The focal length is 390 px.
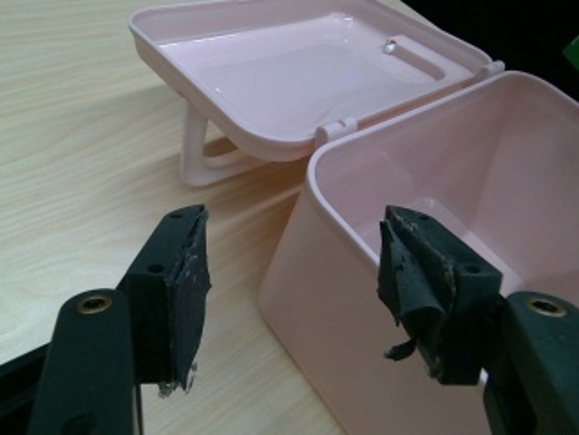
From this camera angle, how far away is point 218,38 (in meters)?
0.278

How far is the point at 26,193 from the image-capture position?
0.259 meters

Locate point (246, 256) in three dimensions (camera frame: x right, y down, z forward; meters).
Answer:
(-0.031, 0.028, 0.279)

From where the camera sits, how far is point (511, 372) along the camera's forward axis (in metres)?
0.071

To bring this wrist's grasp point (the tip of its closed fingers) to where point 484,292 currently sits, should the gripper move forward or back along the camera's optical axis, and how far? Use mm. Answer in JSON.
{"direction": "back", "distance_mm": 37}

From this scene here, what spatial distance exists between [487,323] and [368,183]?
0.173m

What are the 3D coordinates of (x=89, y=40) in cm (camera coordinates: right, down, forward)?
(-19.8, -17.5, 37.2)

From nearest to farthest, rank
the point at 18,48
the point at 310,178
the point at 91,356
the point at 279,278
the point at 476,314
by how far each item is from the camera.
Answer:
the point at 91,356, the point at 476,314, the point at 310,178, the point at 279,278, the point at 18,48

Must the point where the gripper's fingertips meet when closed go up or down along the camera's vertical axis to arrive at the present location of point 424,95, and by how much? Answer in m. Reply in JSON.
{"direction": "up", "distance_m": 0.081}

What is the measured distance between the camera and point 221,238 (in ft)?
0.924

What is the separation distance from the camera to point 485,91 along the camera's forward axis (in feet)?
0.853

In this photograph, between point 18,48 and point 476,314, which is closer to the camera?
point 476,314

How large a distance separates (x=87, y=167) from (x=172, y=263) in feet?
0.827

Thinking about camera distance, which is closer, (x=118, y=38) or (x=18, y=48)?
(x=18, y=48)

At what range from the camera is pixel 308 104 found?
0.824 feet

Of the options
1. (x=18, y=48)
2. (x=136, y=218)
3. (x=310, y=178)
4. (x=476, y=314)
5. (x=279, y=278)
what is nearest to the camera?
(x=476, y=314)

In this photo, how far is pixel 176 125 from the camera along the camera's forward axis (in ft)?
1.102

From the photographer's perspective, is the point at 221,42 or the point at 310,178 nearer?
the point at 310,178

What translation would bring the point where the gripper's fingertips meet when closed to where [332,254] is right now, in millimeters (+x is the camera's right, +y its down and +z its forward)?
(15, 9, 54)

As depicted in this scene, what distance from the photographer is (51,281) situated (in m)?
0.229

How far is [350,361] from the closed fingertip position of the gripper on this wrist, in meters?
0.105

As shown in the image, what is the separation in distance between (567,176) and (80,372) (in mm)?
318

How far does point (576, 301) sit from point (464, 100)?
0.177 m

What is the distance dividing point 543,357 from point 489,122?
0.266m

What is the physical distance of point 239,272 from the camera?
10.62 inches

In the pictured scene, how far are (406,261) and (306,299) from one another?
0.112m

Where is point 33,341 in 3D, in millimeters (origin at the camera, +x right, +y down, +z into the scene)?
(-143, 69, 207)
